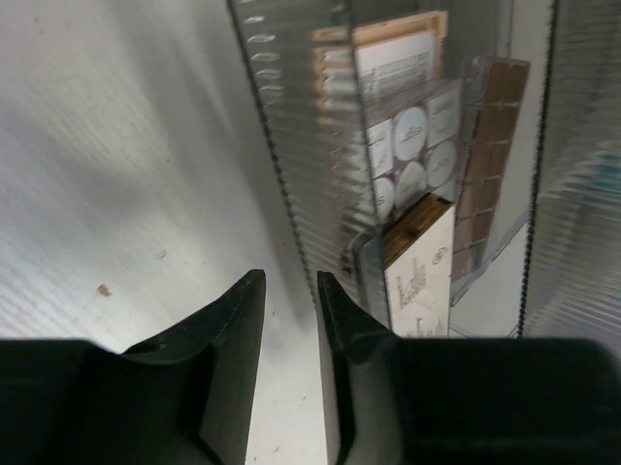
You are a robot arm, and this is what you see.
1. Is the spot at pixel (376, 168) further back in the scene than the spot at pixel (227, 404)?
Yes.
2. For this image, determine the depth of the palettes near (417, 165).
About 0.159 m.
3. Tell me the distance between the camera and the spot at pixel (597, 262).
About 0.164 m.
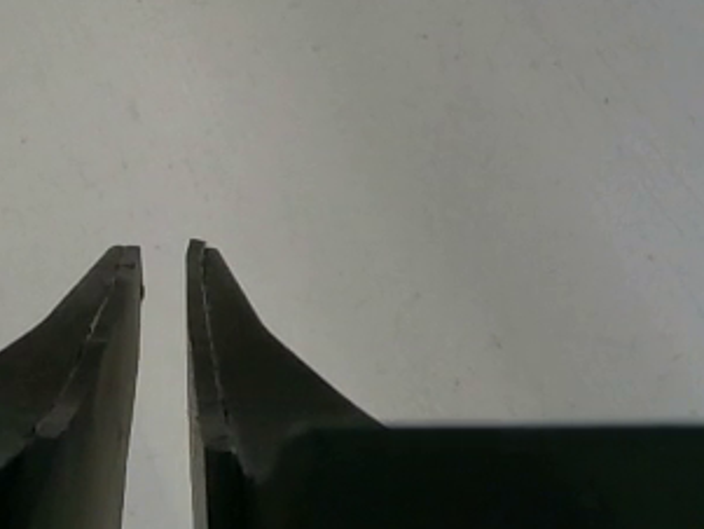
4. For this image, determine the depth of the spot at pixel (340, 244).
About 0.361 m.
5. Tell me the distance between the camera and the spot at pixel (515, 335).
About 0.354 m.
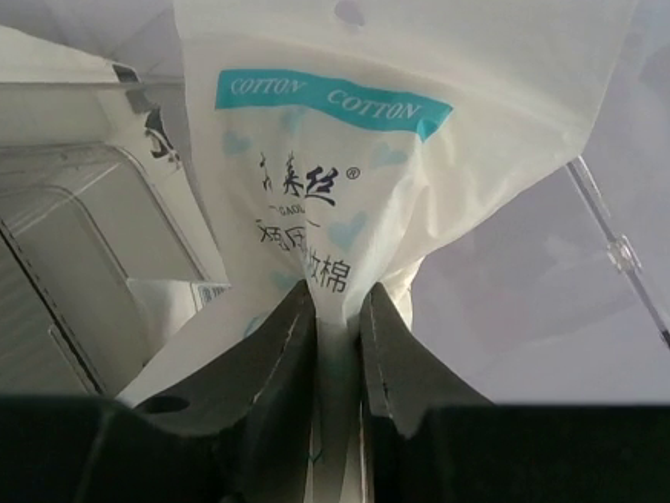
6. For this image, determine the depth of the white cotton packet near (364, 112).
About 0.137 m.
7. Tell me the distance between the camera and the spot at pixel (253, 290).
About 0.149 m.
